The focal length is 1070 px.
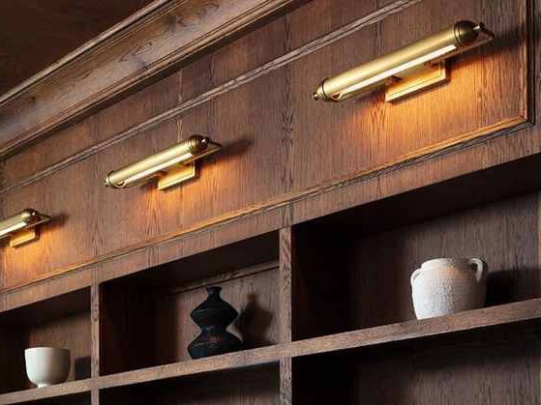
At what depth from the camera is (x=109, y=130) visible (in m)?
3.34

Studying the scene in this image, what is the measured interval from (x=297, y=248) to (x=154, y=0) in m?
0.89

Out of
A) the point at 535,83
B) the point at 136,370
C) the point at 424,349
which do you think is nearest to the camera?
the point at 535,83

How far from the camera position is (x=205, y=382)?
3140mm

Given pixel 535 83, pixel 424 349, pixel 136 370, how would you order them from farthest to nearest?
pixel 136 370
pixel 424 349
pixel 535 83

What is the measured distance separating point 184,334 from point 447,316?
1.26m

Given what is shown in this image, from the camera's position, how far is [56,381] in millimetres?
3505

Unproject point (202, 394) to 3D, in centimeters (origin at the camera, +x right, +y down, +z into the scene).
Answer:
(-20, 57, 316)

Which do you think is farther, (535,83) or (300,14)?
(300,14)

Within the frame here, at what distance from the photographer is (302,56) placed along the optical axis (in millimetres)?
2658

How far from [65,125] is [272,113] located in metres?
1.05

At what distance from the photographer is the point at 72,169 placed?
349cm

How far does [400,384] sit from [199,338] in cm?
63

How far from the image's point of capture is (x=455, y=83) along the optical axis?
2.27 meters

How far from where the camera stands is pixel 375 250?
105 inches

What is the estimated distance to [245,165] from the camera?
2.77 metres

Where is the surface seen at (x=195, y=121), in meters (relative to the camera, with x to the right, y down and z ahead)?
(-0.21, -0.23, 2.99)

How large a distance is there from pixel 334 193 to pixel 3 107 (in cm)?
166

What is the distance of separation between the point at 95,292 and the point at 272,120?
2.96 ft

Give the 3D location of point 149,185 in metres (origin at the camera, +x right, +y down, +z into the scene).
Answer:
(-0.35, -0.05, 3.11)

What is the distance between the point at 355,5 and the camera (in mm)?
2526

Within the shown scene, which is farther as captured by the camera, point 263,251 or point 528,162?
point 263,251

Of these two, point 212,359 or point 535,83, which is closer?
point 535,83
